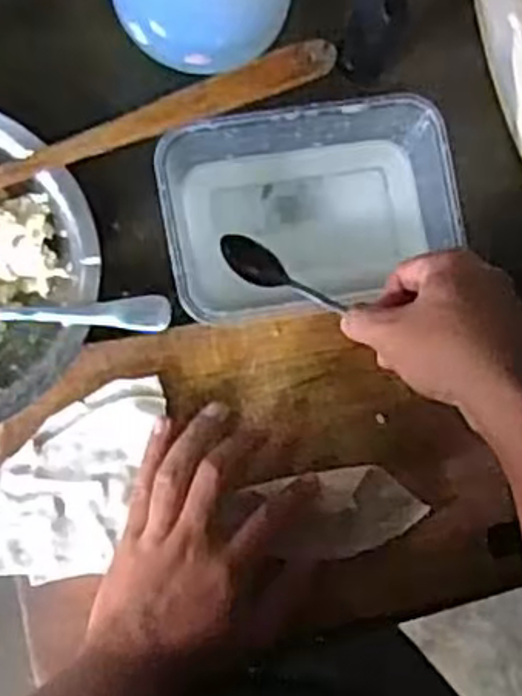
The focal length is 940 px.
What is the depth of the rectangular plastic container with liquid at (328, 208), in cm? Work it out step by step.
Opposite edges: (164, 230), (458, 186)
Actual span: about 17.8 cm
Span in pixels = sqrt((458 - 164)^2 + (230 - 186)^2) = 297 px
Distance from the camera = focal length * actual span / span in pixels = 940 * 17.8 / 297 = 56.3 cm
